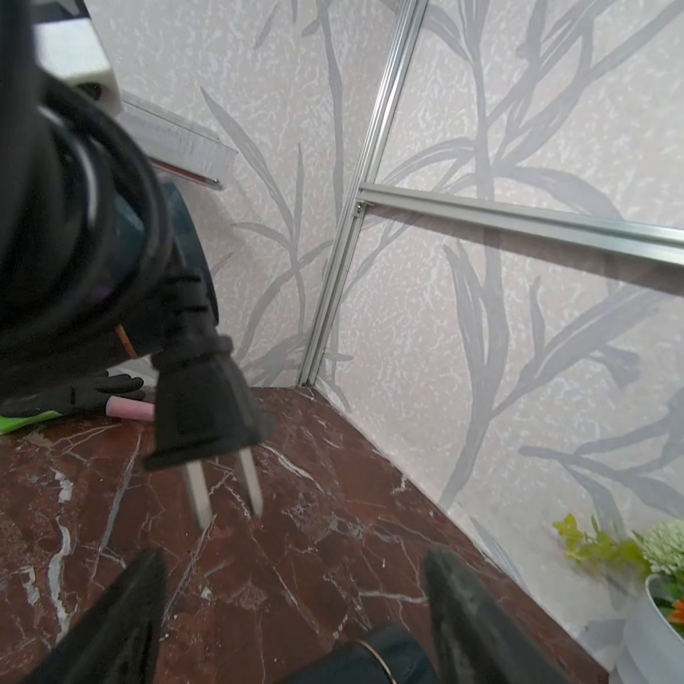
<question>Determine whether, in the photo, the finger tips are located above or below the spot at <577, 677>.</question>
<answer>Above</answer>
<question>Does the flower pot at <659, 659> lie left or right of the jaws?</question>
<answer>Right</answer>
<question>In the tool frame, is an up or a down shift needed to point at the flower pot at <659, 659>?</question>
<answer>Down</answer>
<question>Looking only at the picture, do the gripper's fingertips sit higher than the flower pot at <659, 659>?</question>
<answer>Yes</answer>
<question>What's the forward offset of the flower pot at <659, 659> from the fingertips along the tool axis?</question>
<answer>10.4 cm</answer>
